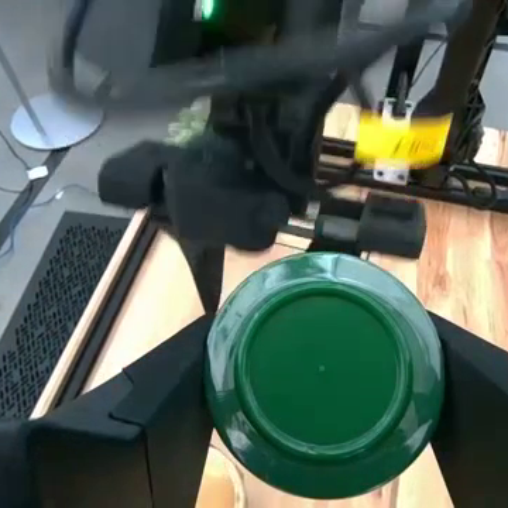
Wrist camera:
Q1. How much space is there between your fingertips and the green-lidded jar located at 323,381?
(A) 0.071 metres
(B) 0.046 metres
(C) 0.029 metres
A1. (C) 0.029 metres

